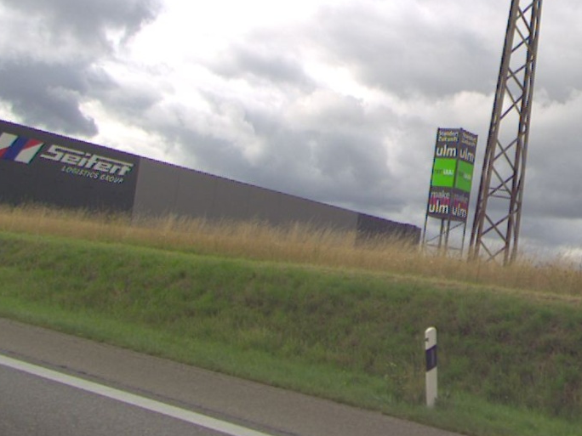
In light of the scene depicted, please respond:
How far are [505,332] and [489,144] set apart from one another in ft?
32.7

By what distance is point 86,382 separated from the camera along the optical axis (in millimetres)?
8947

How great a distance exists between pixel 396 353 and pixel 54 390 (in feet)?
17.6

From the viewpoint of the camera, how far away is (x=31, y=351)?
10780mm

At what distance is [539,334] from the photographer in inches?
451

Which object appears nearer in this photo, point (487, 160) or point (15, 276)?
point (15, 276)

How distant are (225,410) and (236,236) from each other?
1324 cm

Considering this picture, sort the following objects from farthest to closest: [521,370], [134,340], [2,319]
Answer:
1. [2,319]
2. [134,340]
3. [521,370]

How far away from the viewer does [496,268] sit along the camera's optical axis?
16.1 m

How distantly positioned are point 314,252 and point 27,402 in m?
14.8

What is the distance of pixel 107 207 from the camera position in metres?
24.0

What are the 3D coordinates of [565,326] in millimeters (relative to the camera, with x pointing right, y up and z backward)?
(3866, -1474, -11447)

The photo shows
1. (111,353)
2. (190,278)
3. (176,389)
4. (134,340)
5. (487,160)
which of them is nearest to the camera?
(176,389)

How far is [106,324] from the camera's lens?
14842 millimetres

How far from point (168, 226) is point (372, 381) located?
638 inches

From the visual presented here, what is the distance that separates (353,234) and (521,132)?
528cm

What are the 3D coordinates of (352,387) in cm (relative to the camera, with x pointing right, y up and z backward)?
(74, -198, -1025)

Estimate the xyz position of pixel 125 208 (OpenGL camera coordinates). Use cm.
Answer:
(-480, 23, -2743)

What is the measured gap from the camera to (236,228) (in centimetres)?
2325

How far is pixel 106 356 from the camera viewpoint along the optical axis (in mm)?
11141

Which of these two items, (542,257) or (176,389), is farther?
(542,257)

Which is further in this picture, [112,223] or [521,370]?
[112,223]

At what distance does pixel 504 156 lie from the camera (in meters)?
20.2
